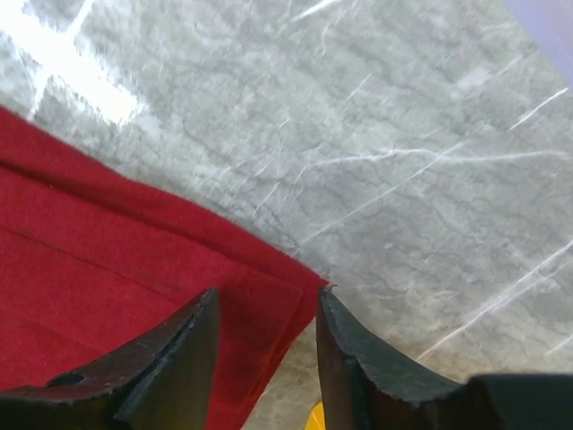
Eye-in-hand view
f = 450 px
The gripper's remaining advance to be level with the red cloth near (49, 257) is 1.2 cm.
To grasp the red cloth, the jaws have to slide left.
